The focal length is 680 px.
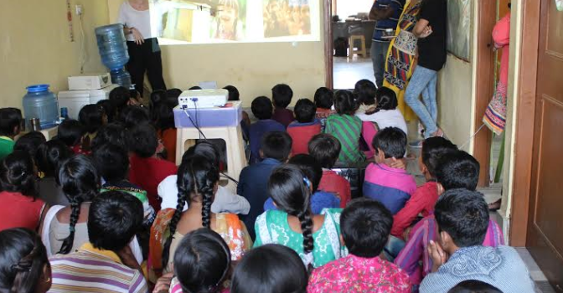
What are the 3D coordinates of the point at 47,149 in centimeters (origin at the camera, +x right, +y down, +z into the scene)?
(-106, 1, 308)

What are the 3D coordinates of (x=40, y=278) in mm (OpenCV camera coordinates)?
(-549, 301, 1539)

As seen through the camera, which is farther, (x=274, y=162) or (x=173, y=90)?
(x=173, y=90)

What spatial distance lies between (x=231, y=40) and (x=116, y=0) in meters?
1.25

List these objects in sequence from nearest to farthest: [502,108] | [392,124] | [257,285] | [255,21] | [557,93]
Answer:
[257,285], [557,93], [502,108], [392,124], [255,21]

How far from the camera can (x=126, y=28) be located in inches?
259

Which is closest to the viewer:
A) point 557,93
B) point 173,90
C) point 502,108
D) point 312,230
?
point 312,230

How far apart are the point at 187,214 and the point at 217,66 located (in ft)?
16.3

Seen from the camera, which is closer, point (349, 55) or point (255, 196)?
point (255, 196)

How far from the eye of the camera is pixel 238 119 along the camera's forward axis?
4.27m

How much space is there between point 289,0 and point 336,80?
9.54 feet

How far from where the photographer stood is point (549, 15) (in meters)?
3.05

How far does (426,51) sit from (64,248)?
3.94 m

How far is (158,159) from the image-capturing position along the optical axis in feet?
11.4

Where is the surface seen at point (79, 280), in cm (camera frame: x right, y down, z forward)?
(-58, 39, 193)

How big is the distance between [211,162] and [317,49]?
475 cm

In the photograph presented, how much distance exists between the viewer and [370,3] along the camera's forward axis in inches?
620

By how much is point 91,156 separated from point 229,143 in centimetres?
122

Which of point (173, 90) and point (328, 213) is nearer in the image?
point (328, 213)

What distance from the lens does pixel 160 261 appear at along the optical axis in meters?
2.48

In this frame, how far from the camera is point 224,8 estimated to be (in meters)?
7.07

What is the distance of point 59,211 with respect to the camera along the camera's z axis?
250 centimetres

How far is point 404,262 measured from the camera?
90.7 inches
